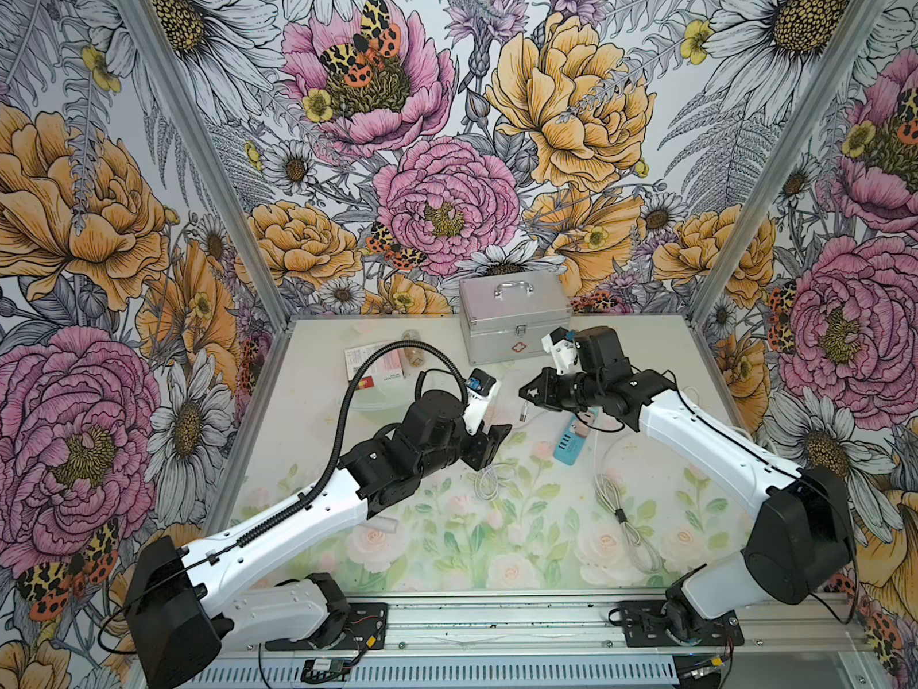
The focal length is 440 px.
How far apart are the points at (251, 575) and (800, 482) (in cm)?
57.2
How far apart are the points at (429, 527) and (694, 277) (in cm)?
94.0
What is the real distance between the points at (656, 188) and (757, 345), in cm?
43.6
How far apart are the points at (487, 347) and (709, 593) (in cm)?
65.9
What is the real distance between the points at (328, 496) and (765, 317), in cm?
100.5
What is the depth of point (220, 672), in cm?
71.8
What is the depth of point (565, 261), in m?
1.13
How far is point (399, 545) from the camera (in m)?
0.85
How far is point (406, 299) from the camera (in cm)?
124.0
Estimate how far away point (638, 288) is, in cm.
121.3
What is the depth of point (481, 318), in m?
1.01
